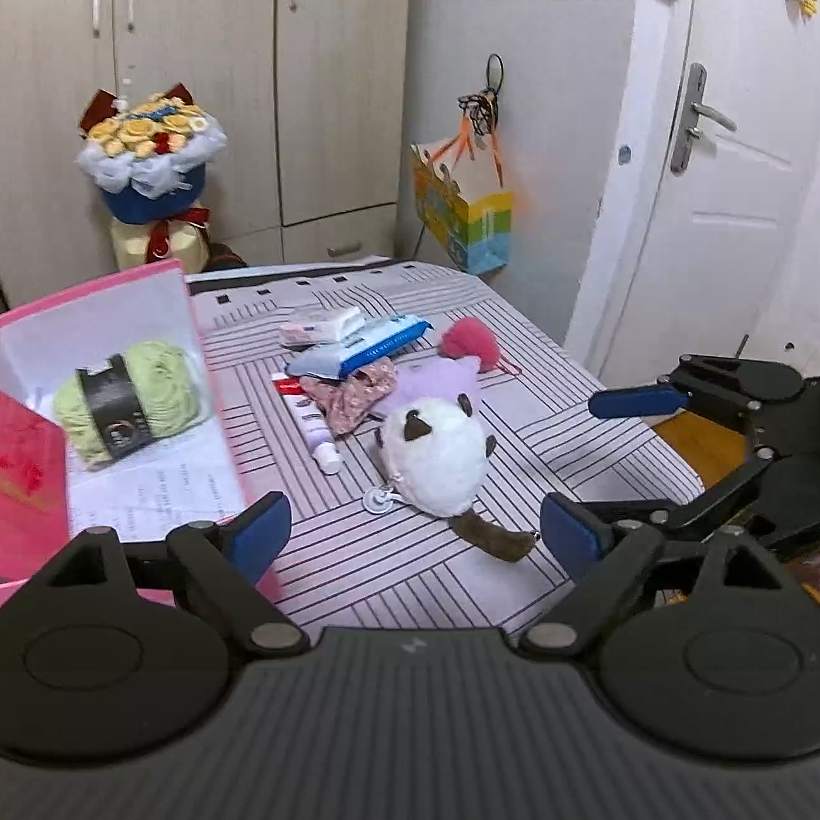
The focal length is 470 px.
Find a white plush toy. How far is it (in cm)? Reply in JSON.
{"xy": [435, 451], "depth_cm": 31.4}
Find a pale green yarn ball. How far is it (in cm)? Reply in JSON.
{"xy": [158, 368], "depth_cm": 33.0}
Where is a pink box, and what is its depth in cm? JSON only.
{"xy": [32, 348], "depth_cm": 34.1}
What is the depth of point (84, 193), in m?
0.751
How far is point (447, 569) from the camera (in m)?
0.308
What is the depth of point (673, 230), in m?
0.818
